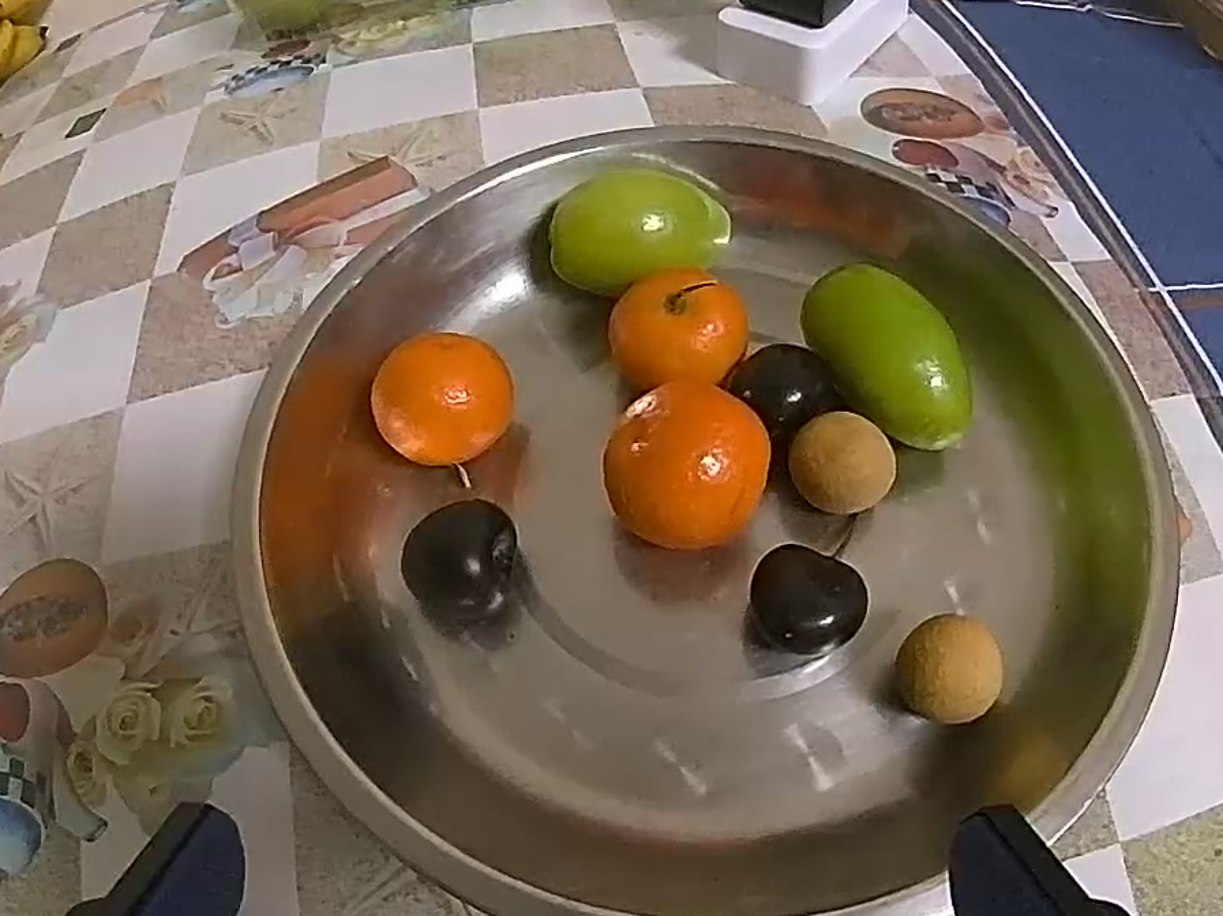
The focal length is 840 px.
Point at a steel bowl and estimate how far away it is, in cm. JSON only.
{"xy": [606, 769], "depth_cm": 18.7}
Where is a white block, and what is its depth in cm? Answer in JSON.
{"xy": [795, 62], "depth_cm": 27.2}
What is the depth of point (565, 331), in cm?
24.0
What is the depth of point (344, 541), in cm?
20.6
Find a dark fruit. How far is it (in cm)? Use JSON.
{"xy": [802, 597], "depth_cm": 17.9}
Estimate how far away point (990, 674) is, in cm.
16.9
